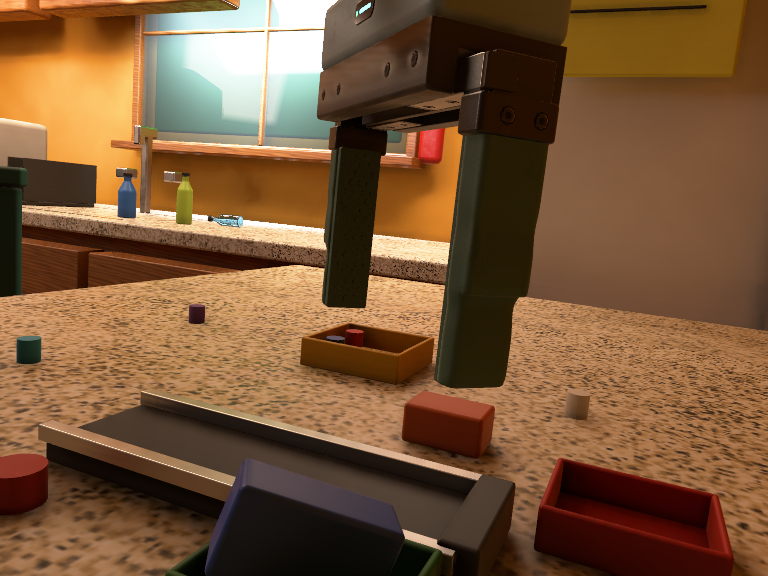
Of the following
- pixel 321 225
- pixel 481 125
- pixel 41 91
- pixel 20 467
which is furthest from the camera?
pixel 41 91

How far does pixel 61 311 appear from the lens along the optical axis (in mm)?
780

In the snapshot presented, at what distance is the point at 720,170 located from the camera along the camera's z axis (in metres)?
1.284

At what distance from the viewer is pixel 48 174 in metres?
2.803

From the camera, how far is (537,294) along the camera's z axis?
1460 mm

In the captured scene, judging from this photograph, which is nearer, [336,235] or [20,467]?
[336,235]

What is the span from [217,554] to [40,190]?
9.866 ft

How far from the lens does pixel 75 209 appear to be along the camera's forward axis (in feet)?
9.064

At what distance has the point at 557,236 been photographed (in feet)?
4.689

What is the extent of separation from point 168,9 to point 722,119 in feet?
8.915

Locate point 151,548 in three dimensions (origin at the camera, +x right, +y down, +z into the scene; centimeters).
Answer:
(-11.2, 12.5, 29.3)

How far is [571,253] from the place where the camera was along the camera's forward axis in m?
1.420

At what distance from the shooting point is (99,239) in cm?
235.6

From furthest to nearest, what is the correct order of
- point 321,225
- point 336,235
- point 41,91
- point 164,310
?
point 41,91 → point 321,225 → point 164,310 → point 336,235

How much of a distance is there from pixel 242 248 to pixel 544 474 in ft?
5.574

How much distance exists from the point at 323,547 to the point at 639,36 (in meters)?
1.319

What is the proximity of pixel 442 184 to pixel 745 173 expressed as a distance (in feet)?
5.243

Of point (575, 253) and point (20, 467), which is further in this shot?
point (575, 253)

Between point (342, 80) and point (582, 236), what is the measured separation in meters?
1.262

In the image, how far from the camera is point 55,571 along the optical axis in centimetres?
27.0

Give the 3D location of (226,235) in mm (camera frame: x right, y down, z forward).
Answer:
(-524, -175, 2028)

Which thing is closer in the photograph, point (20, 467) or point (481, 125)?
point (481, 125)

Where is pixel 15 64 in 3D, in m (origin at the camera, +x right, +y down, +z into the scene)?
(-2.297, -1.393, 3.801)
